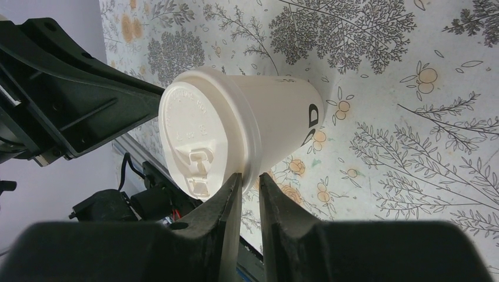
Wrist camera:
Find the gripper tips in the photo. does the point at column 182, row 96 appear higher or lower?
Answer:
higher
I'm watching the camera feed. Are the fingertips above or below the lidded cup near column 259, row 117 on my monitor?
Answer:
below
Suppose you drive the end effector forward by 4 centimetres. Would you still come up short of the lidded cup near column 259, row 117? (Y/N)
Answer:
N
